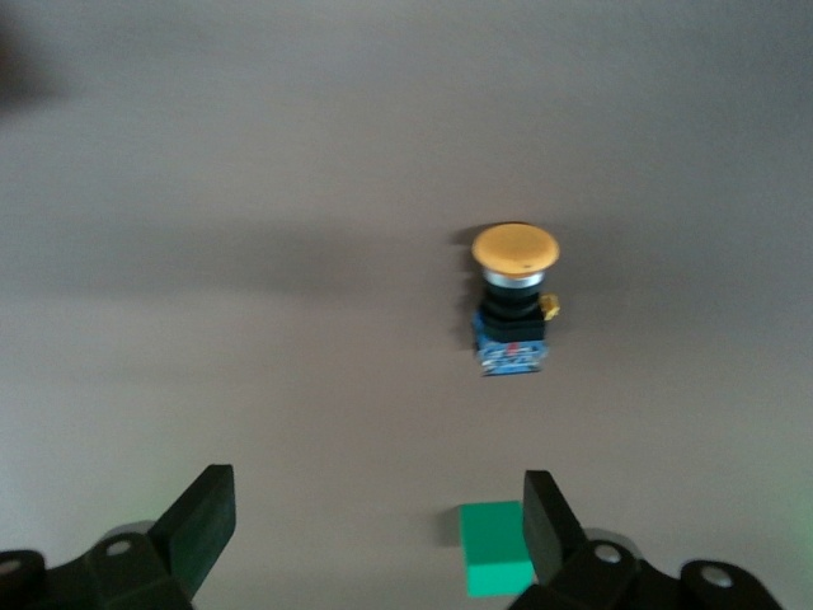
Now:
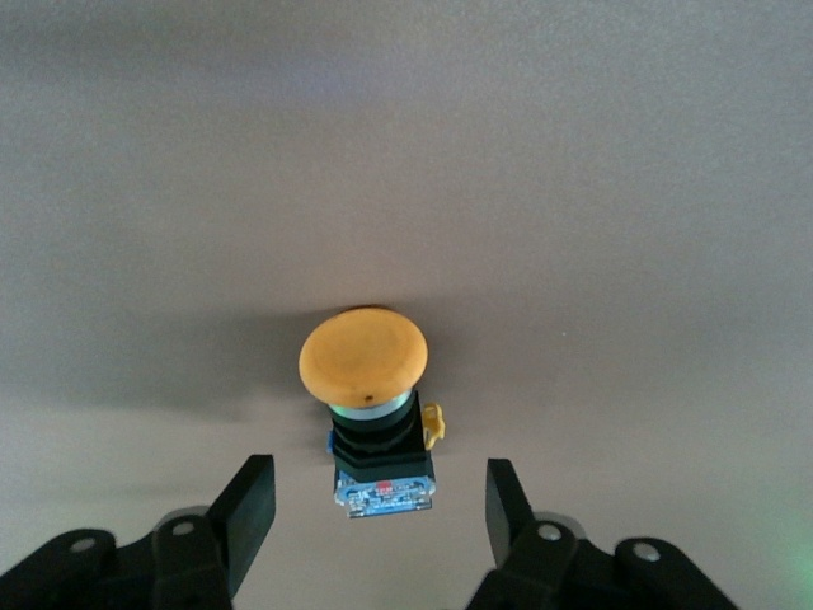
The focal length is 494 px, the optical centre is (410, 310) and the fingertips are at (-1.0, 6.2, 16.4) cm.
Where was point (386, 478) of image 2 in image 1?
[515, 340]
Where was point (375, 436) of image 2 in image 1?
[516, 304]
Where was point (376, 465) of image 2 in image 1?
[512, 328]
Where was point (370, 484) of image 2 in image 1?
[504, 345]
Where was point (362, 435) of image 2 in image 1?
[508, 302]
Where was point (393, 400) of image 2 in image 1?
[534, 276]
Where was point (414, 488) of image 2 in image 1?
[532, 352]
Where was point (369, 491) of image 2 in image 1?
[502, 351]
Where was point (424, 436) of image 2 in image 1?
[543, 312]
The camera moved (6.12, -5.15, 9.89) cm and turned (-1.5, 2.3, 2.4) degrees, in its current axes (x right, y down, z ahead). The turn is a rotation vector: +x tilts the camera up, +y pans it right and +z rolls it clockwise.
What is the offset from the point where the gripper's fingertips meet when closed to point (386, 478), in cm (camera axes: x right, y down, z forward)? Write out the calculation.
Match in image 1: (515, 340)
Lens distortion: small
With the camera's turn undone = (515, 340) rotated by (1.5, -2.3, -2.4) degrees = (495, 323)
Shift in y = 323 − 478 = -155 px
Pixels from centre = 323 − 310 = 13 px
Depth = (focal length × move down − pixels from centre × move ahead) / shift = (494 × (-5.15) − 13 × 9.89) / (-155) = (-2544.1 − 128.57) / (-155) = -2672.67 / (-155) = 17.2 cm
Right of the camera = (x − centre x) × depth / focal length = (386 − 410) × 17.2 / 494 = -0.8 cm
Down from the camera = (y − centre y) × depth / focal length = (478 − 310) × 17.2 / 494 = 5.8 cm
From the fingertips = (right, down, depth) − fingertips = (-0.8, 5.8, 17.2) − (-1.0, 6.2, 16.4) = (0.2, -0.4, 0.8) cm
Between the fingers? maybe
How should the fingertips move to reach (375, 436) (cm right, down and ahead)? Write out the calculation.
Match in image 1: (516, 304)
Lens distortion: small
With the camera's turn undone = (516, 304) rotated by (1.5, -2.3, -2.4) degrees = (495, 287)
Shift in y = 287 − 436 = -149 px
Pixels from centre = 287 − 310 = -23 px
Depth = (focal length × move down − pixels from centre × move ahead) / shift = (494 × (-5.15) − (-23) × 9.89) / (-149) = (-2544.1 − (-227.47)) / (-149) = -2316.63 / (-149) = 15.5 cm
Right of the camera = (x − centre x) × depth / focal length = (375 − 410) × 15.5 / 494 = -1.1 cm
Down from the camera = (y − centre y) × depth / focal length = (436 − 310) × 15.5 / 494 = 4.0 cm
From the fingertips = (right, down, depth) − fingertips = (-1.1, 4.0, 15.5) − (-1.0, 6.2, 16.4) = (-0.1, -2.2, -0.9) cm
Between the fingers? no
